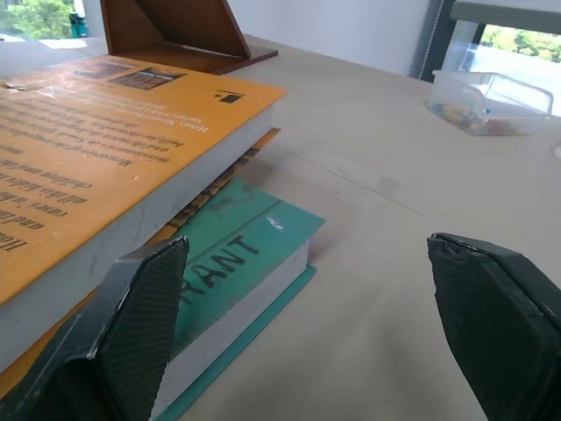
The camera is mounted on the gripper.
Depth of the spot at (323, 369) from the viewer?
=> 0.127 m
Depth of the spot at (322, 159) from the viewer?
=> 0.278 m
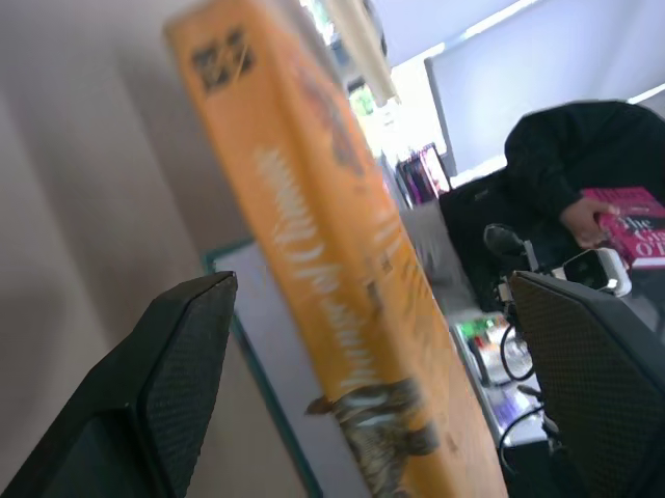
Depth of the spot at (324, 256) from the viewer?
=> 0.108 m
Depth of the spot at (292, 65) from the viewer?
=> 0.126 m
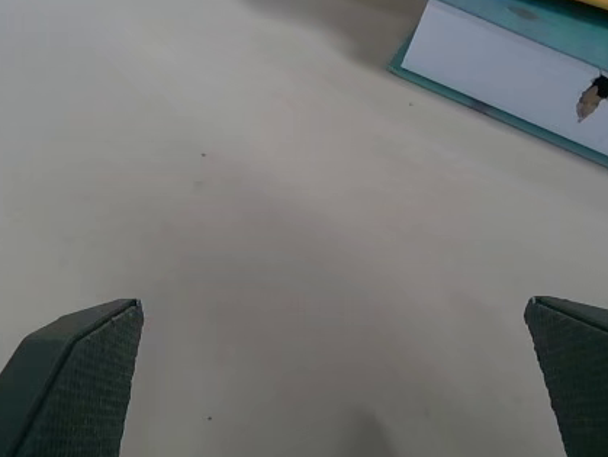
Depth of the spot at (518, 137) from the viewer?
=> 0.213 m
Depth of the spot at (260, 36) from the viewer?
=> 0.215 m
